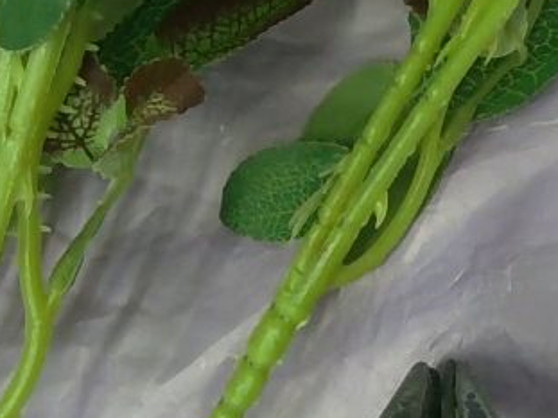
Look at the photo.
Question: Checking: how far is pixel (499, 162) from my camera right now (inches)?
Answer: 6 inches

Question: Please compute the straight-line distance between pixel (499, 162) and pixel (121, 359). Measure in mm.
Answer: 88 millimeters

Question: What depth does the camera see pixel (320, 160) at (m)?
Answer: 0.15 meters

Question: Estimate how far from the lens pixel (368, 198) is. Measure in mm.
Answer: 135 millimeters

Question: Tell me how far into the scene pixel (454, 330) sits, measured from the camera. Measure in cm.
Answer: 14 centimeters

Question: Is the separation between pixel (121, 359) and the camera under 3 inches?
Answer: no

